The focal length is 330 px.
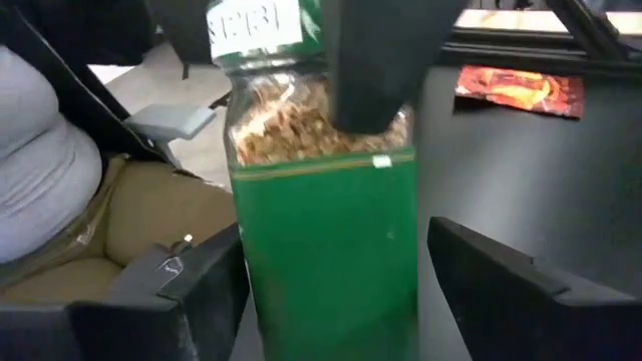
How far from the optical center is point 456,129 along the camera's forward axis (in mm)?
348

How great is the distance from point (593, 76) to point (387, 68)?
0.421 m

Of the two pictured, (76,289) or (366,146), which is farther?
(76,289)

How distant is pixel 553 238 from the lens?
0.246 m

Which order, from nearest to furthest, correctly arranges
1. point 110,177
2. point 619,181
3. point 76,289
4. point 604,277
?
point 604,277 < point 619,181 < point 76,289 < point 110,177

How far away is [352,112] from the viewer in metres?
0.067

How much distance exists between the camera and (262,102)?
2.93 inches

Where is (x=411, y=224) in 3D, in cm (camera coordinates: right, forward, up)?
(2.4, 8.2, -1.2)

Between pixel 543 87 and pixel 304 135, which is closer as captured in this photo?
pixel 304 135

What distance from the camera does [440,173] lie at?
0.309 meters

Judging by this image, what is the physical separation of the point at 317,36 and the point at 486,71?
37.7 cm

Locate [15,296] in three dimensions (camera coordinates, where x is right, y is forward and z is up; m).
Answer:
(-0.324, 0.340, -0.127)

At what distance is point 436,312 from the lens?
0.795 ft

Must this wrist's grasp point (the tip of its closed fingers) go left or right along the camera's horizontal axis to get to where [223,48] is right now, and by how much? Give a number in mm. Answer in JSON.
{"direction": "left", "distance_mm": 33}

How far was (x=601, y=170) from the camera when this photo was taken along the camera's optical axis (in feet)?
0.915

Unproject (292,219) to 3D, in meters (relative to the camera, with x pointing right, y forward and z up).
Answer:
(-0.006, 0.075, -0.010)

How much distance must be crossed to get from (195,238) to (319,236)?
0.323 m

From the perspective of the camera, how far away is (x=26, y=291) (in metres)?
0.344

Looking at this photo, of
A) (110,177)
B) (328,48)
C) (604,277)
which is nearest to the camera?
(328,48)

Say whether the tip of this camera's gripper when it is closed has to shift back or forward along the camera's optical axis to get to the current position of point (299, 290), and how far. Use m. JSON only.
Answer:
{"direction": "back", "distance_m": 0.030}

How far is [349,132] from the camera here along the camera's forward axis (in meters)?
0.069

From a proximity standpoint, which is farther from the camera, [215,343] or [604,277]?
[604,277]

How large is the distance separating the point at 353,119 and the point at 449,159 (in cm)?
28.0

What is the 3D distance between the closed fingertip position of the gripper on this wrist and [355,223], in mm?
35

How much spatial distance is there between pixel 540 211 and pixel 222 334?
282 millimetres

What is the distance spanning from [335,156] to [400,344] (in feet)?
0.184

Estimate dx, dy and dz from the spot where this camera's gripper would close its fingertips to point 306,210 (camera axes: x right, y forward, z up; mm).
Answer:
(-13, -35, 11)
